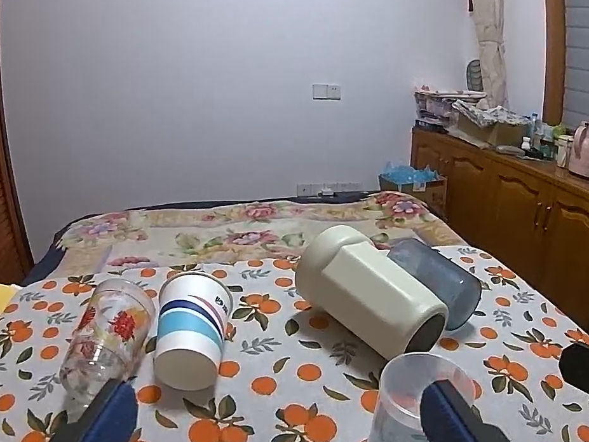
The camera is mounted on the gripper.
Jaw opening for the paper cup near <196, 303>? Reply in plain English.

For the paper cup near <196, 303>, the width is 55 mm.

